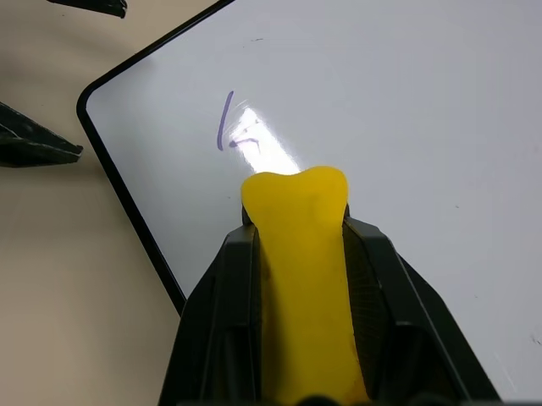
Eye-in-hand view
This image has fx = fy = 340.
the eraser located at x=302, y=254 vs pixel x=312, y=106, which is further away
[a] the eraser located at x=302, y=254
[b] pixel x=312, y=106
[b]
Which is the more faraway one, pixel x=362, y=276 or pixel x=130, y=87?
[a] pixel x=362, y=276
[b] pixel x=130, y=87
[b]
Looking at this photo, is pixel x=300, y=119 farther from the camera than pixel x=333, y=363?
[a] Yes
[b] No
[a]
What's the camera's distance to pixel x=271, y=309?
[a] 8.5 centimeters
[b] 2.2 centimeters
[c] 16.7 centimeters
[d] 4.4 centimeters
[a]
